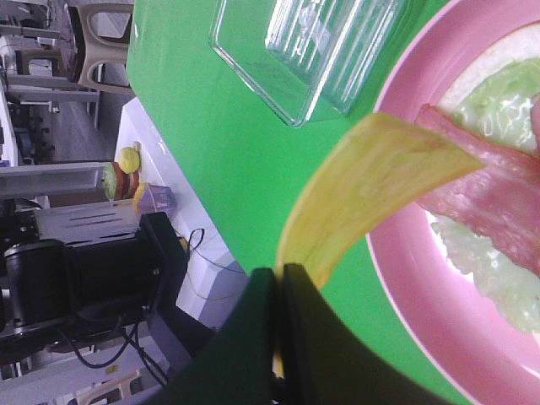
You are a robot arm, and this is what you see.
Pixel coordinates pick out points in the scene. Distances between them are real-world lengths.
- d(point (13, 153), point (110, 297)): 195 cm
- camera depth of point (13, 153): 208 cm
- point (508, 190) depth from viewpoint: 19 cm
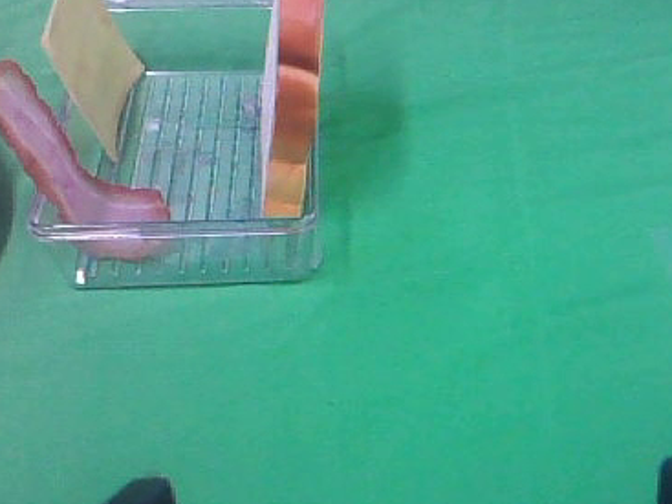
- d(point (444, 495), point (240, 132)): 26 cm
- camera depth of point (379, 158): 53 cm
- point (240, 132) depth from viewpoint: 54 cm
